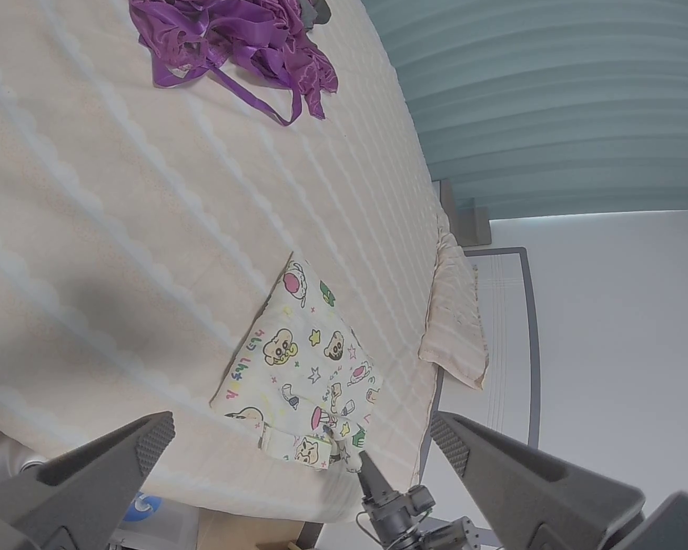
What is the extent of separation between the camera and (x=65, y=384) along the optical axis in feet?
0.407

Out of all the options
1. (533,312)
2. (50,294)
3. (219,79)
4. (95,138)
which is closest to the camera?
(50,294)

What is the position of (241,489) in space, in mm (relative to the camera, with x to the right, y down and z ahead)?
(-114, 258, 256)

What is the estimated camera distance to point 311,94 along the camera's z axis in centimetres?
41.1

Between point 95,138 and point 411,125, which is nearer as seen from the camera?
point 95,138

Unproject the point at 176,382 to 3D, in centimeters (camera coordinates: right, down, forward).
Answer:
(-14.9, 9.8, 20.6)

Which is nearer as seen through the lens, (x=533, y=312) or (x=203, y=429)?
(x=203, y=429)

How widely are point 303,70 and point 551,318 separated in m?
1.428

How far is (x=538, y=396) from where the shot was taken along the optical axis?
952mm

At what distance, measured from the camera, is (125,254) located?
176 mm

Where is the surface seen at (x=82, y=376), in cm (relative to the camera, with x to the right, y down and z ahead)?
(-19.0, 7.5, 13.7)

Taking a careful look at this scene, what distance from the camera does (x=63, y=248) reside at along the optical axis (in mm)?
132

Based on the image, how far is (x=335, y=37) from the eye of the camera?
55.8 centimetres

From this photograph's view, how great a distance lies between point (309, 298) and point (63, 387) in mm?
274

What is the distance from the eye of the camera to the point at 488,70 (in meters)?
1.096

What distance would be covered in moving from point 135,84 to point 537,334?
1.524 m

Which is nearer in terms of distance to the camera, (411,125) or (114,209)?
(114,209)

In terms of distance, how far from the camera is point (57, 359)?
0.400ft

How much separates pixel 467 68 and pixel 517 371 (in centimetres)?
142.7

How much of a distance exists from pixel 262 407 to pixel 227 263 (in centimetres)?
15.5

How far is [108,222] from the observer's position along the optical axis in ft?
0.537

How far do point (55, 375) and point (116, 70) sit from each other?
265 millimetres

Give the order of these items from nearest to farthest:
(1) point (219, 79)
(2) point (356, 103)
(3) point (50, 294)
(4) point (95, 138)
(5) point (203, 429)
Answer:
(3) point (50, 294), (4) point (95, 138), (5) point (203, 429), (1) point (219, 79), (2) point (356, 103)
